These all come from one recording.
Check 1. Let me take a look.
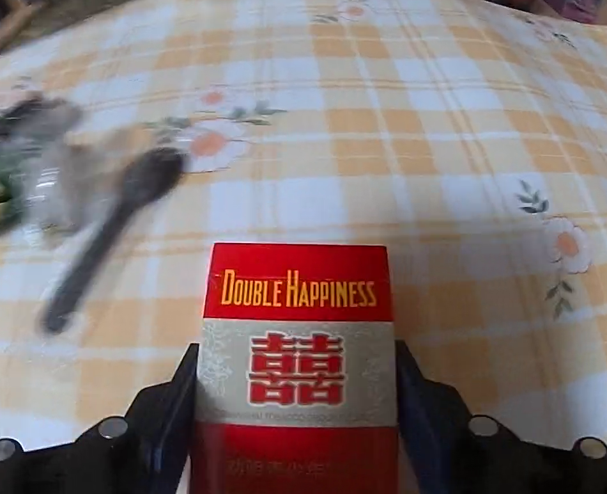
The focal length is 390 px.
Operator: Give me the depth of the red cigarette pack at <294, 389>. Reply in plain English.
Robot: I'd estimate 98 millimeters.
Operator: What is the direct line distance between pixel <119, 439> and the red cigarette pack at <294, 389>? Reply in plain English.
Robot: 47 millimeters
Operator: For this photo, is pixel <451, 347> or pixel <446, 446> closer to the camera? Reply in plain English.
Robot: Going with pixel <446, 446>.
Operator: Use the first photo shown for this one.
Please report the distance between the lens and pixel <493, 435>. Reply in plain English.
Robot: 70 millimeters or so.
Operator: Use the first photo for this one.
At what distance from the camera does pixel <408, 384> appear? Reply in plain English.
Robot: Approximately 94 millimeters.
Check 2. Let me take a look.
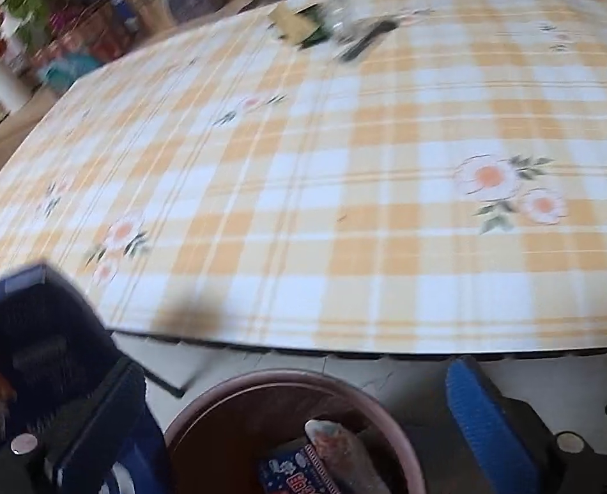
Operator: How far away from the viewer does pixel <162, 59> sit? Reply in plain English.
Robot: That's 554 millimeters.
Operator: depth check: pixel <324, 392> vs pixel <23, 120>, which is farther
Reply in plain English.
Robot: pixel <23, 120>
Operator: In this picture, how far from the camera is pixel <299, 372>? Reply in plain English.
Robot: It's about 355 millimeters away.
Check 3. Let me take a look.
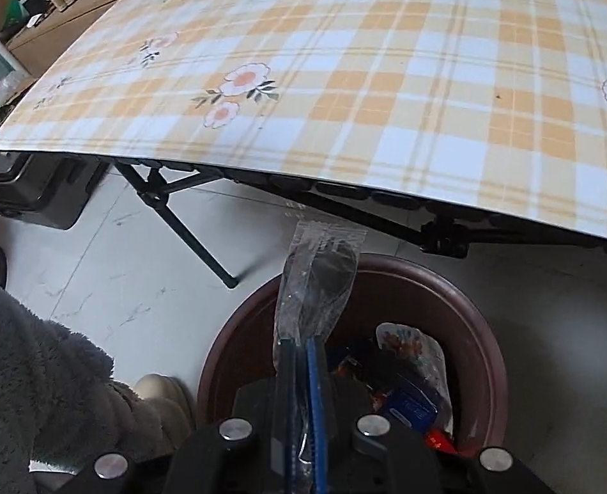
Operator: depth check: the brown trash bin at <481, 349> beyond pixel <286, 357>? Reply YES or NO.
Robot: YES.
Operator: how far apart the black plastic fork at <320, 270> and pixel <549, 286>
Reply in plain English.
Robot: Roughly 620 millimeters in a straight line.
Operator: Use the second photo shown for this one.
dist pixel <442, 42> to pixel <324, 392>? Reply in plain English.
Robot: My estimate is 354 millimeters.
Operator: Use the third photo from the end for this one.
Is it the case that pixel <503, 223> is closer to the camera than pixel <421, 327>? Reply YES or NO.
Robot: NO.
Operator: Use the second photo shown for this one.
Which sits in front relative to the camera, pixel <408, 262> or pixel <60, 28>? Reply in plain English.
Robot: That would be pixel <408, 262>.
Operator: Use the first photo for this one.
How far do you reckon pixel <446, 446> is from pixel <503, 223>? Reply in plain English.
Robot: roughly 120 millimeters
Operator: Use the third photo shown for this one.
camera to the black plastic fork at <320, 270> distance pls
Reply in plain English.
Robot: Around 149 millimeters.
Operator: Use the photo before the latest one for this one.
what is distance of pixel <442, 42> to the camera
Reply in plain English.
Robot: The camera is 332 millimeters from pixel <442, 42>.
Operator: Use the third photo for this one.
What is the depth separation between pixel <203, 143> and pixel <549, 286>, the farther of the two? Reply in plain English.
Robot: Pixel <549, 286> is farther by 346 millimeters.
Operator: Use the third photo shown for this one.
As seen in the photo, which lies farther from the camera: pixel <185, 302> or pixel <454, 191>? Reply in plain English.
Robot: pixel <185, 302>
